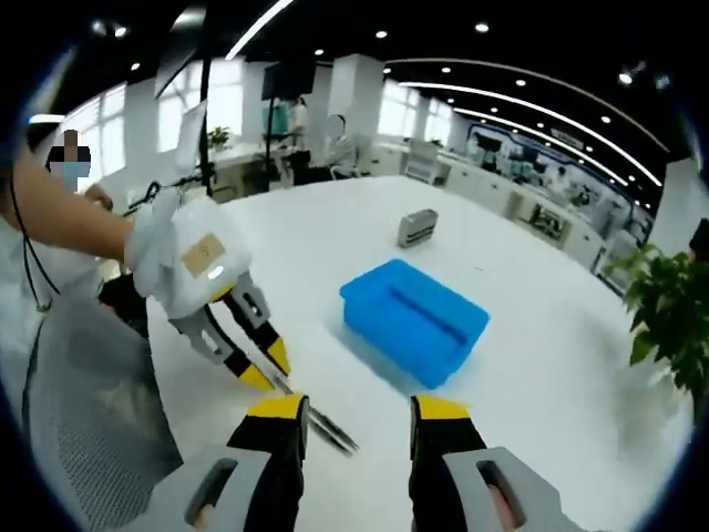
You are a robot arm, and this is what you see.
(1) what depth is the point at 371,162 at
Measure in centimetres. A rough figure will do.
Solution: 321 cm
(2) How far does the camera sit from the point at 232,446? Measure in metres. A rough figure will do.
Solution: 0.05 m
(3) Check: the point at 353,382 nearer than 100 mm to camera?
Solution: no
